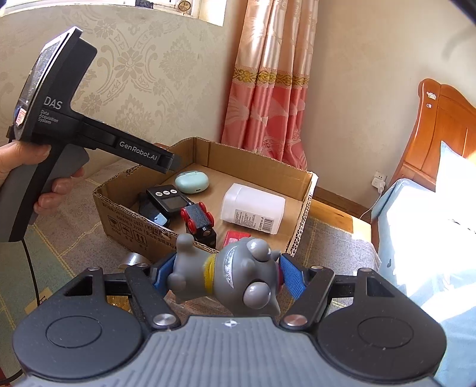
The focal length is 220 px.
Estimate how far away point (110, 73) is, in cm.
34.3
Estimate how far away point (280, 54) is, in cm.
73.9
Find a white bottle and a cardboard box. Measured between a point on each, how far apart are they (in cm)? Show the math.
White bottle: pixel (250, 207), depth ≈ 29.7 cm
Cardboard box: pixel (225, 164), depth ≈ 43.5 cm
Gap across the image ≈ 9.1 cm
Depth gap = 43.5 − 29.7 = 13.8 cm
Straight-line distance = √(gap across the image² + depth gap²) = √(9.1² + 13.8²) = 16.5 cm
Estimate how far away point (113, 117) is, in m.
0.41
